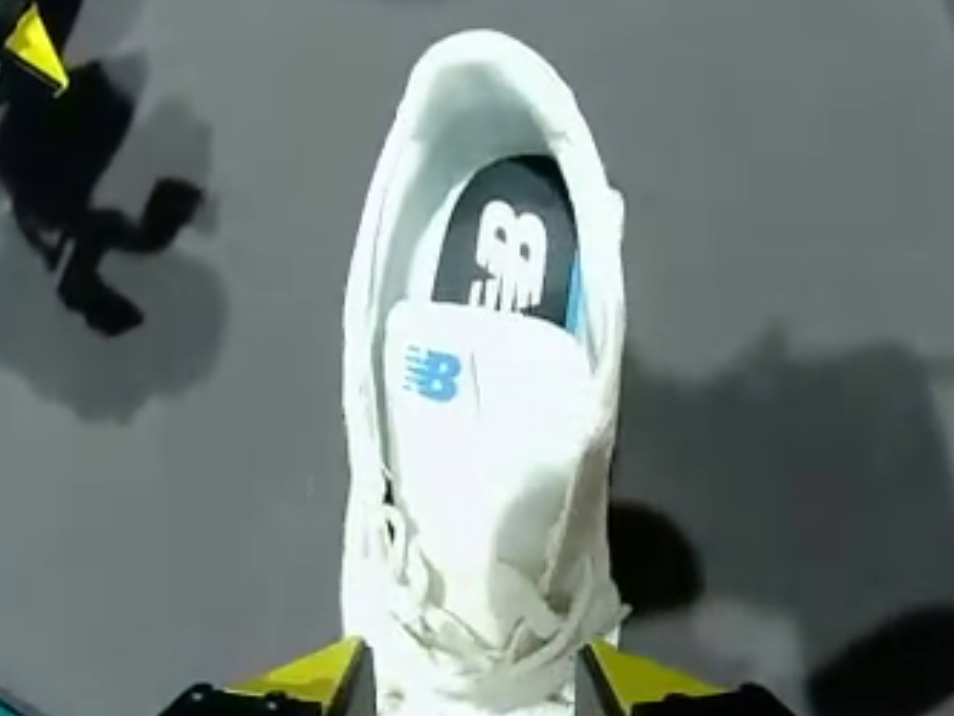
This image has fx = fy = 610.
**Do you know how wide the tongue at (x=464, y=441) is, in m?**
0.054 meters

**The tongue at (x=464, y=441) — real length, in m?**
0.099 meters

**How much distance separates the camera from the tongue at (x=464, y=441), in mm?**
179 millimeters

